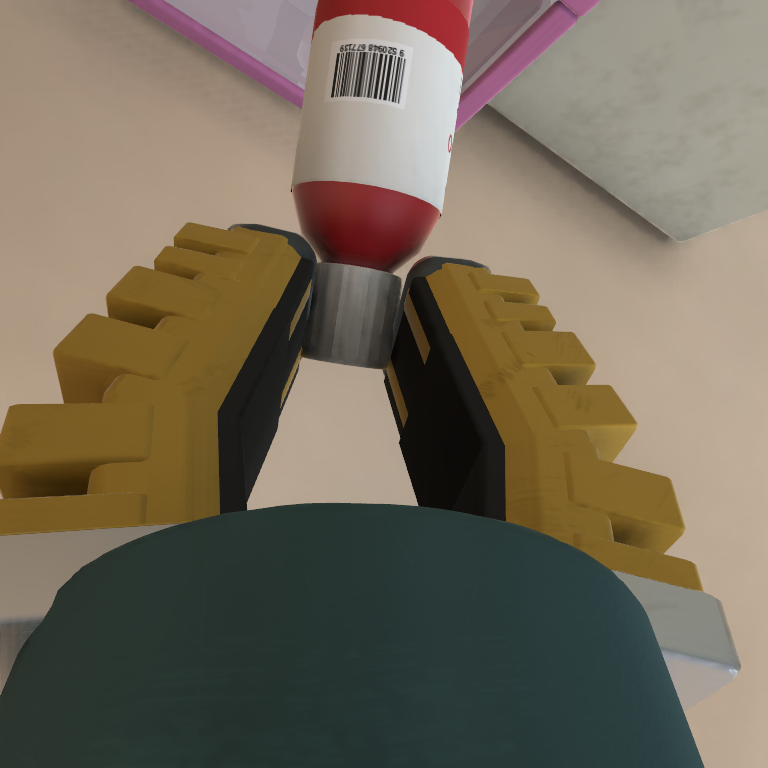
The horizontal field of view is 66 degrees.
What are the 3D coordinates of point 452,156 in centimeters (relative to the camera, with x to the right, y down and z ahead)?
(3.4, -11.3, 29.0)

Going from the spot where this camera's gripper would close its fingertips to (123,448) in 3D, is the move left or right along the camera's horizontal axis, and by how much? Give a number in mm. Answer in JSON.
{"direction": "left", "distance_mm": 23}

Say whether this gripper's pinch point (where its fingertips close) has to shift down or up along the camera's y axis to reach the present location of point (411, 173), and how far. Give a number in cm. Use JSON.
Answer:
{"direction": "up", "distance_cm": 3.1}

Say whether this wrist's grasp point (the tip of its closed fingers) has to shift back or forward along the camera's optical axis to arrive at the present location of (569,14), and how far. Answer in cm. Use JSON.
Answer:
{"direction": "forward", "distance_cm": 5.3}

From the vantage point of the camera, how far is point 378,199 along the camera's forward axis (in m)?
0.11

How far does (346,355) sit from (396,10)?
6.5 cm

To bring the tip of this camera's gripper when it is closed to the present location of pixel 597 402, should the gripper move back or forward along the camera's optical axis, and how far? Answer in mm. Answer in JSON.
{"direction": "back", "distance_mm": 27}

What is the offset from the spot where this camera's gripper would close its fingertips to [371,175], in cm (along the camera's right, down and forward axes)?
(0.4, -3.0, -0.8)

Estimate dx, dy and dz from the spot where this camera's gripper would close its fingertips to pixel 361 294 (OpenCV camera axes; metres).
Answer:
(0.002, -0.009, 0.000)

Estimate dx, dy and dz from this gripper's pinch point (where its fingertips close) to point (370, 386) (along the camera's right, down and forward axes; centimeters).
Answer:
(0.1, 1.0, 13.4)

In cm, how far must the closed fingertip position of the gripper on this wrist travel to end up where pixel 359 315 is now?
0.5

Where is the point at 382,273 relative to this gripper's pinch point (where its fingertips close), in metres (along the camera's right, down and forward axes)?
(0.006, -0.013, 0.001)

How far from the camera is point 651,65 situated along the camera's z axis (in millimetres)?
246

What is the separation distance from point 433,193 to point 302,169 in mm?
26

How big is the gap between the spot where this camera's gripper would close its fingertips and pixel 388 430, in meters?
0.14

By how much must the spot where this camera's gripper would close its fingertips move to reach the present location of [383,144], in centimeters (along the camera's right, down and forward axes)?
(0.6, -3.6, -0.8)

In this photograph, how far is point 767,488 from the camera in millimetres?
374

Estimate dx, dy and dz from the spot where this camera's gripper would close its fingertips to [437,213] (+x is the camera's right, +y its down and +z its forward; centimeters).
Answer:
(1.8, -2.6, 0.4)

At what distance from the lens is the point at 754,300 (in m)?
0.40
